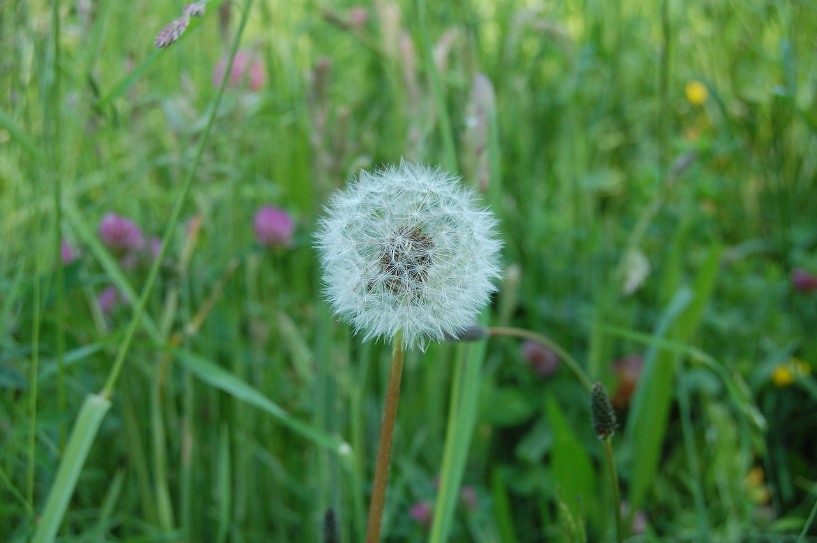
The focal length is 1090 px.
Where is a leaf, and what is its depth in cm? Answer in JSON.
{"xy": [572, 466], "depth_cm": 39.6}
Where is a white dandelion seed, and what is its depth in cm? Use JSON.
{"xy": [408, 254], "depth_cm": 27.5}
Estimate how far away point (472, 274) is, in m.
0.28
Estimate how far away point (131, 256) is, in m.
0.46
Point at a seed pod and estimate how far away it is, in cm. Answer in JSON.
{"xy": [601, 411], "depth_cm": 28.1}
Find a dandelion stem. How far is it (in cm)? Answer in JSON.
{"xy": [385, 443], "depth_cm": 25.9}
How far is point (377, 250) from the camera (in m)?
0.28
